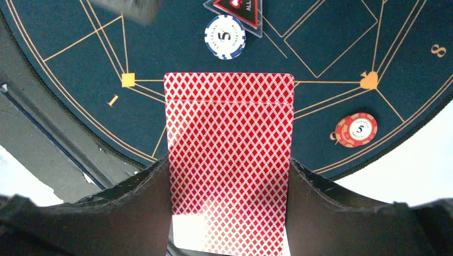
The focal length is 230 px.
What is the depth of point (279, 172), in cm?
11.4
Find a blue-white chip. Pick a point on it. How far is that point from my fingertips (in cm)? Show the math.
Where the fingertips would meet: pixel (227, 156), depth ≈ 14.9 cm
Blue-white chip: pixel (224, 31), depth ≈ 22.9 cm
Forward = object depth − fingertip depth = 22.9 − 14.9 = 8.0 cm
Right of the fingertips ≈ -0.4 cm
Down from the fingertips ≈ -11.5 cm
Distance = √(forward² + right² + down²) = √(8.0² + (-0.4)² + (-11.5)²) = 14.0 cm
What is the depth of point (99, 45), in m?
0.27
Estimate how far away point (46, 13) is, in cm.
25.7
